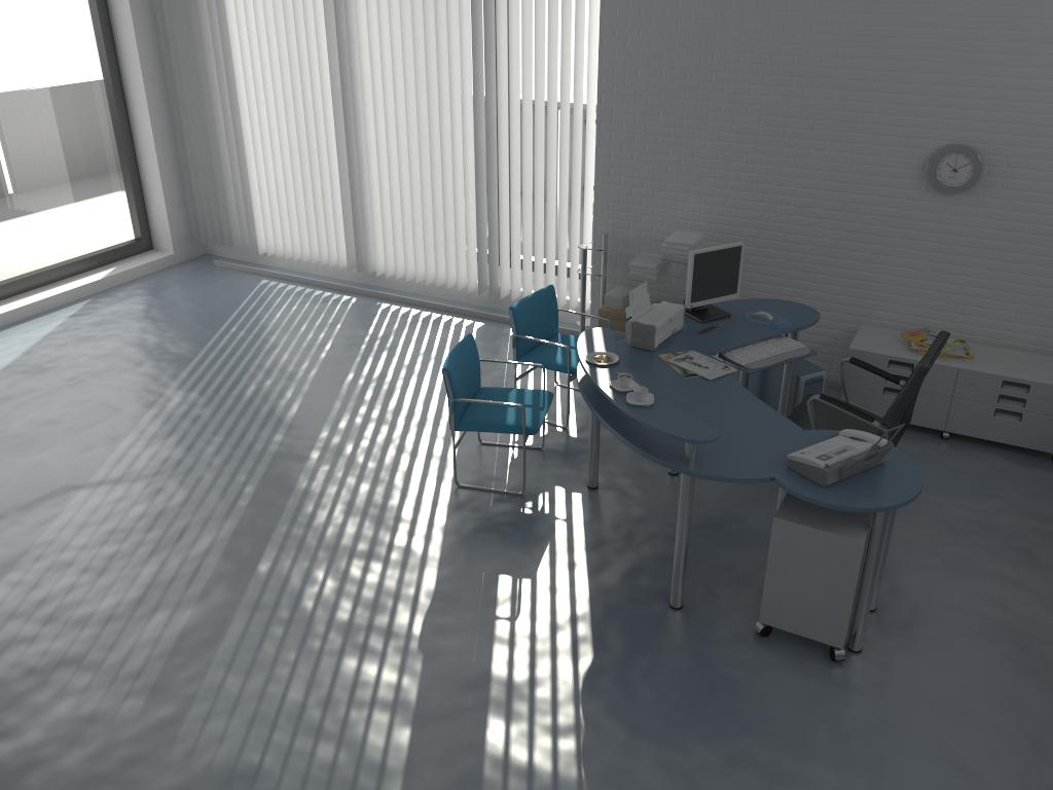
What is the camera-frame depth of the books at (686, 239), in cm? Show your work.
Opposite edges: (663, 243), (704, 235)
Actual size across the line of sight ≈ 27.1 cm
Apparent size = √((704 - 663)² + (243 - 235)²) = 42 px
Focal length ≈ 910 px
Depth = focal length × actual size / apparent size = 910 × 27.1 / 42 = 587.2 cm
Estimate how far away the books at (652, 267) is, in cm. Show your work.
Opposite edges: (629, 263), (667, 268)
Actual size across the line of sight ≈ 26.2 cm
Apparent size = √((667 - 629)² + (268 - 263)²) = 38 px
Depth = focal length × actual size / apparent size = 910 × 26.2 / 38 = 627.4 cm
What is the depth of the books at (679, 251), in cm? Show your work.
Opposite edges: (663, 244), (697, 248)
Actual size across the line of sight ≈ 22.8 cm
Apparent size = √((697 - 663)² + (248 - 244)²) = 34 px
Depth = focal length × actual size / apparent size = 910 × 22.8 / 34 = 610.2 cm
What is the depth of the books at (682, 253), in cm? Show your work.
Opposite edges: (663, 245), (697, 248)
Actual size across the line of sight ≈ 23.0 cm
Apparent size = √((697 - 663)² + (248 - 245)²) = 34 px
Depth = focal length × actual size / apparent size = 910 × 23.0 / 34 = 615.6 cm
